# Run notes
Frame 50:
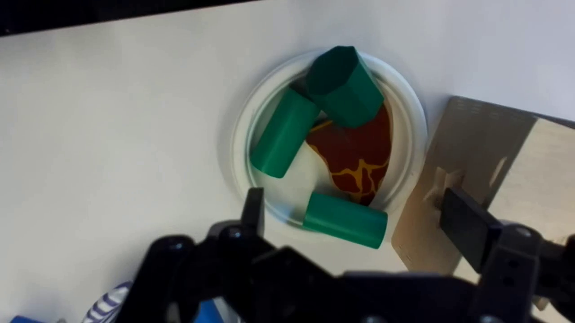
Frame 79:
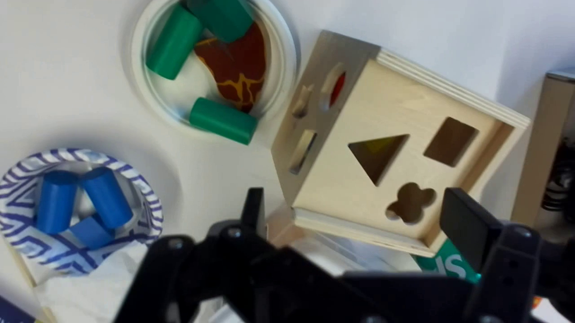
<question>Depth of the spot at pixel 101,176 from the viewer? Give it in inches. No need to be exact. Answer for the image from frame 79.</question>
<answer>13 inches</answer>
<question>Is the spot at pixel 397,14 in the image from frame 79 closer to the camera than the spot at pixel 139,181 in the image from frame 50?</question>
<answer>no</answer>
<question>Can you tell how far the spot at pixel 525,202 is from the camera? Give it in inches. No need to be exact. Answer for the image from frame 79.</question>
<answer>18 inches</answer>
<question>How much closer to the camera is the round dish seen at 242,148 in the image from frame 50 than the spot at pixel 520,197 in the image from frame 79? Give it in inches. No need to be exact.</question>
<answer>9 inches</answer>
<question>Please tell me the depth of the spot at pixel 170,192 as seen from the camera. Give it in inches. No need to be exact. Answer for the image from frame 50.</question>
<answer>10 inches</answer>
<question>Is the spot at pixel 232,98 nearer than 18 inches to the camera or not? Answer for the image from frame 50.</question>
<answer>yes</answer>
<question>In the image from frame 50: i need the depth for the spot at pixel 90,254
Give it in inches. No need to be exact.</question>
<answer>11 inches</answer>
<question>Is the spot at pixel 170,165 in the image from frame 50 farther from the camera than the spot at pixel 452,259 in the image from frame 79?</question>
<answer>no</answer>
